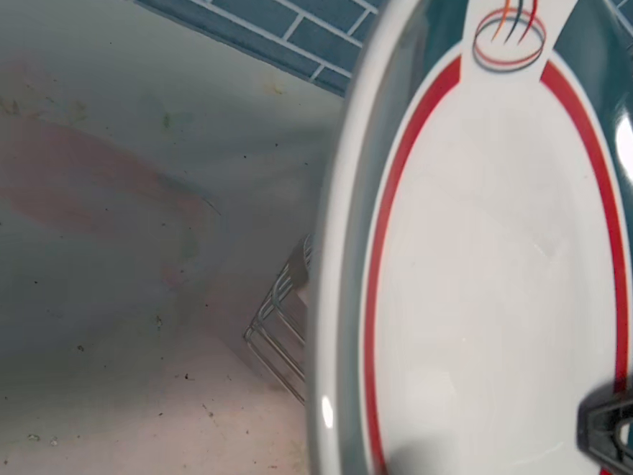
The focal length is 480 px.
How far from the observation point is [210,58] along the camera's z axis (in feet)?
1.537

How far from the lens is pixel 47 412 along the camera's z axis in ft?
0.826

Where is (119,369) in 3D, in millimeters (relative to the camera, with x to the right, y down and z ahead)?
(-112, 71, 282)

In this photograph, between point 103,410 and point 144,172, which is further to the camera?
point 144,172

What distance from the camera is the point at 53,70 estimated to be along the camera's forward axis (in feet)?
1.173

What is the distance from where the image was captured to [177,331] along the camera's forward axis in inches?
12.39

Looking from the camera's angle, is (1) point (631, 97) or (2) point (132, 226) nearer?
(1) point (631, 97)

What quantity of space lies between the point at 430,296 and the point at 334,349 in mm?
52

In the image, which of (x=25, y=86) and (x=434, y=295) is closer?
(x=434, y=295)

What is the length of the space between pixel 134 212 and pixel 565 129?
272mm

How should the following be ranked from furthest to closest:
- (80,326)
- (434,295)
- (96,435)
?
(80,326) → (96,435) → (434,295)

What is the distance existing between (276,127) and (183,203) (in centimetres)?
14.7

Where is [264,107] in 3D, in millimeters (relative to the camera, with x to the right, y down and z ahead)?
(-49, -115, 483)

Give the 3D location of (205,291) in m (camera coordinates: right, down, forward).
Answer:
(-0.076, 0.036, 0.343)

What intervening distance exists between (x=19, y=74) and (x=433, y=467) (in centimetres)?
35.0

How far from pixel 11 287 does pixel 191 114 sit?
7.79 inches

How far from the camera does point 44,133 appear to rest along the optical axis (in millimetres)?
329

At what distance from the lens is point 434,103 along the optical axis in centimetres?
12.0

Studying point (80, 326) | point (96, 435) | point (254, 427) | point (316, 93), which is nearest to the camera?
point (96, 435)

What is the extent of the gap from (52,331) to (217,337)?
0.098 meters

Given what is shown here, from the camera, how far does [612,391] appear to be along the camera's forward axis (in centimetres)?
17.4

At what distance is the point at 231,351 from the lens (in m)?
0.332

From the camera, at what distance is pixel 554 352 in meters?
0.161
